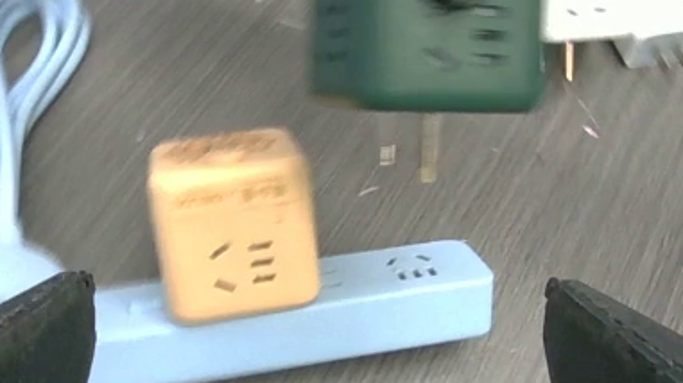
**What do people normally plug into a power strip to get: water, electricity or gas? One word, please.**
Electricity

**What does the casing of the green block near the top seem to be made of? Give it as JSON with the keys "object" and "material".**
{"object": "green block", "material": "plastic"}

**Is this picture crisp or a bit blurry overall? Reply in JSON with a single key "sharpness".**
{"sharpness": "a bit blurry"}

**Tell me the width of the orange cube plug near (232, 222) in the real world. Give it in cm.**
5.6 cm wide.

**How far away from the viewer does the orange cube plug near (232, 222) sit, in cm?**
Roughly 27.1 cm from the viewpoint.

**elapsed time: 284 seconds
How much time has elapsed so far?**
284 seconds

